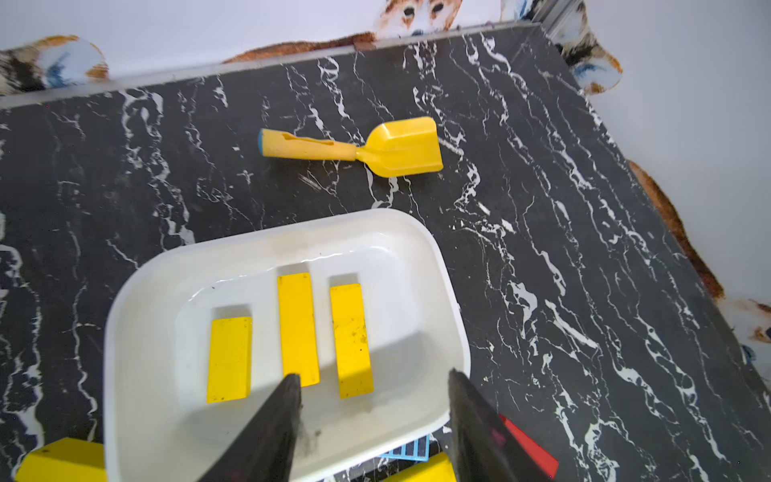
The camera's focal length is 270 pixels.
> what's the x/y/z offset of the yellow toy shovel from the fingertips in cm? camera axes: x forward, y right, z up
22.0, 2.7, 14.1
